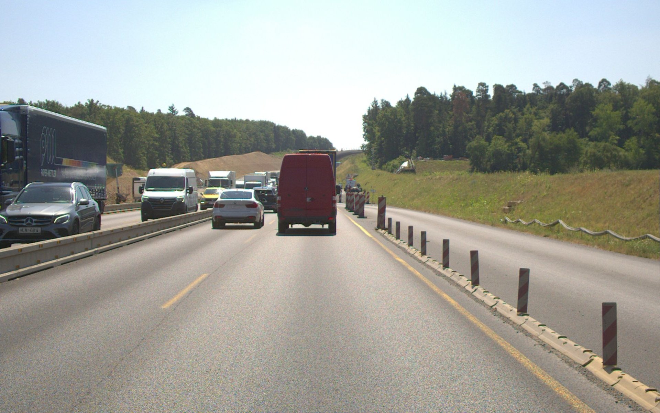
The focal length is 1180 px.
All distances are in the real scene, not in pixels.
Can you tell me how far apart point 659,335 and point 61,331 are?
6316 mm

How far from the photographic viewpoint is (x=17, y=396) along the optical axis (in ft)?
27.9

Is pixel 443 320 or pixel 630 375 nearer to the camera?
pixel 630 375

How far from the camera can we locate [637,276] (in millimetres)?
20802

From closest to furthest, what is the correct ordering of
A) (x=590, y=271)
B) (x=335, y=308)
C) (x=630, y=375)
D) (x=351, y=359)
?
(x=630, y=375) < (x=351, y=359) < (x=335, y=308) < (x=590, y=271)

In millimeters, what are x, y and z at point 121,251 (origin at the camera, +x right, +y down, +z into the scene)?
(-4763, 1126, 27176)

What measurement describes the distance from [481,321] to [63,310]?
16.6 feet

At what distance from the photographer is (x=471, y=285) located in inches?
725

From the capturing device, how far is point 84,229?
2832 cm

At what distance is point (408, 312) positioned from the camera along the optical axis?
14.6 metres

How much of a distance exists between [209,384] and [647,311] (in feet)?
24.3

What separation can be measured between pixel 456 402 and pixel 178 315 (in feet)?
20.4

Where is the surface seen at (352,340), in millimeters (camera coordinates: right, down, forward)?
(239, 1356, 11601)

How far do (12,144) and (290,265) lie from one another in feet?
50.2

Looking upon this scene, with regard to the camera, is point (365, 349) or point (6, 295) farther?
point (6, 295)

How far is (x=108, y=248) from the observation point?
87.1 ft

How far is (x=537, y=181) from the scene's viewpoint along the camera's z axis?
74.2 meters

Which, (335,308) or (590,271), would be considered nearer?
(335,308)

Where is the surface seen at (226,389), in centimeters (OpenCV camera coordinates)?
(-76, 139, 883)

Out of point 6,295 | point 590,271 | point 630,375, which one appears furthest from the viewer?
point 590,271

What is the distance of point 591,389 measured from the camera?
354 inches

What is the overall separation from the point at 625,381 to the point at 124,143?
43.3 m

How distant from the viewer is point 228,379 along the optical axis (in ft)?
31.1
